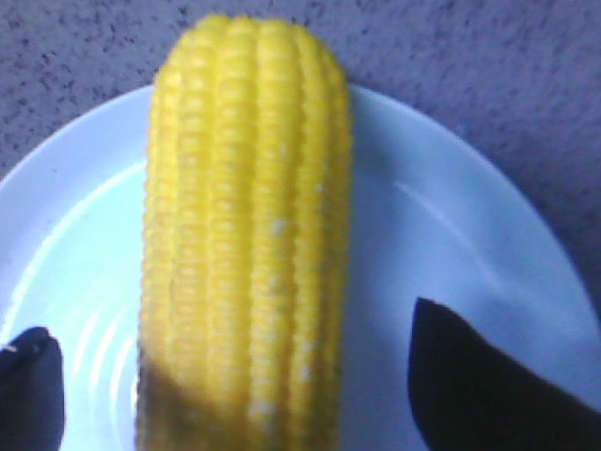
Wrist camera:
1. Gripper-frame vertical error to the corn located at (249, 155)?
39 millimeters up
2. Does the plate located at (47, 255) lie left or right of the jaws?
Left
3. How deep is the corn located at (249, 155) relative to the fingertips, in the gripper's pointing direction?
~18 millimeters
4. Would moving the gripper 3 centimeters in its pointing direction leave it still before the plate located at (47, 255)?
Yes
